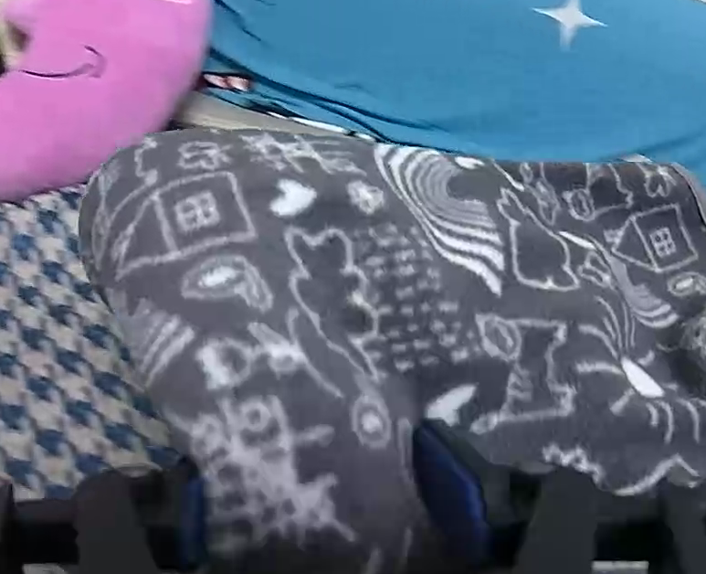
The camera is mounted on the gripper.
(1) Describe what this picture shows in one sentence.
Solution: A gripper is at a dark grey cloth covered in white doodles, with a pink plush item with a smile and some blue fabric behind it.
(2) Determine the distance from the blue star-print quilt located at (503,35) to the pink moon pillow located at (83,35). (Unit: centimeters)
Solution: 28.8
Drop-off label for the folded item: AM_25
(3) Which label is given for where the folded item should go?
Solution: AM_25
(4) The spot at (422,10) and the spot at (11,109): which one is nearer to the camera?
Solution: spot at (11,109)
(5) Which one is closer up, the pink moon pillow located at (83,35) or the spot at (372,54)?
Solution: pink moon pillow located at (83,35)
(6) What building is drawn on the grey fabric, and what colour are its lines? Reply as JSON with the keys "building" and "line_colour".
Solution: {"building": "house", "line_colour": "white"}
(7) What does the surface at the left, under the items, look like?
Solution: Blue and whitish patterned fabric
